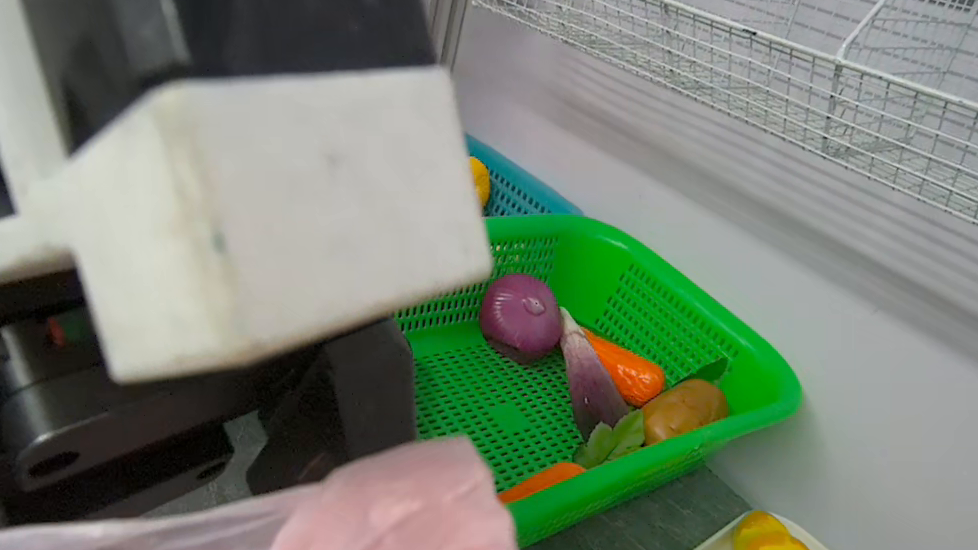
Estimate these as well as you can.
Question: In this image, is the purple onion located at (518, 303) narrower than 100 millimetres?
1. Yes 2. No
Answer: 1. Yes

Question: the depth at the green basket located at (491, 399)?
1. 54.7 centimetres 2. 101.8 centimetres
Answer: 1. 54.7 centimetres

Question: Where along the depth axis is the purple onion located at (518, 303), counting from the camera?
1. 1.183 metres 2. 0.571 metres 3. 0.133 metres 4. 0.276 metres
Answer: 2. 0.571 metres

